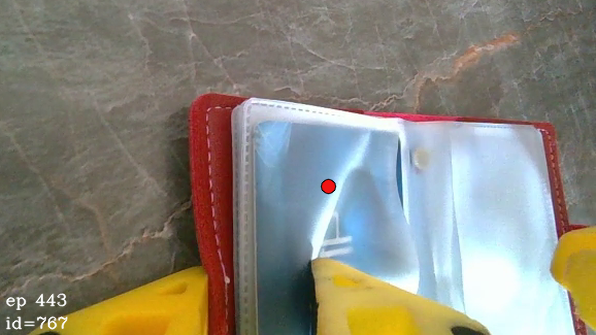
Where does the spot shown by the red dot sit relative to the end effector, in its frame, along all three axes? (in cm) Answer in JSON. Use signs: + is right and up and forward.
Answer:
{"right_cm": 1.5, "up_cm": 1.8, "forward_cm": 1.4}
